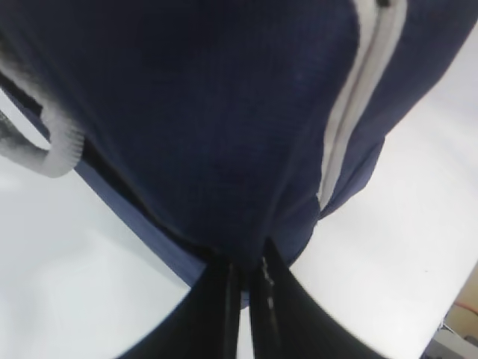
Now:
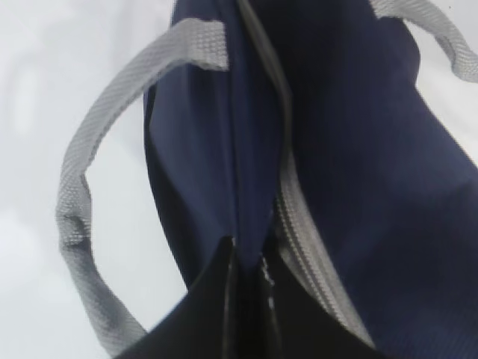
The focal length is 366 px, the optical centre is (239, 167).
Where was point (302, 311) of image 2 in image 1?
on the gripper
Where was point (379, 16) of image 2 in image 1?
out of view
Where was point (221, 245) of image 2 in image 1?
on the gripper
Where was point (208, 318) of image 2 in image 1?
on the gripper
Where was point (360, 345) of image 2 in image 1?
on the gripper
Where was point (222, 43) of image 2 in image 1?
out of view
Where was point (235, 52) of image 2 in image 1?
out of view
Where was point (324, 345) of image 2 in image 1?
on the gripper
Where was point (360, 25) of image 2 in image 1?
out of view
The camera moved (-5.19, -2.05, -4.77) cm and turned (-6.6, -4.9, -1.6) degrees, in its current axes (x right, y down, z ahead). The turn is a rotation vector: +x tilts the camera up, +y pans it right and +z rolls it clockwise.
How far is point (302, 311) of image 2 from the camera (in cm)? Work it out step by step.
In image 1: it moves with the camera, so can't triangulate
Depth: about 7.6 cm
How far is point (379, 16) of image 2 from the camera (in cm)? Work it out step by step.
In image 1: out of view, so can't triangulate
Depth: about 19.2 cm
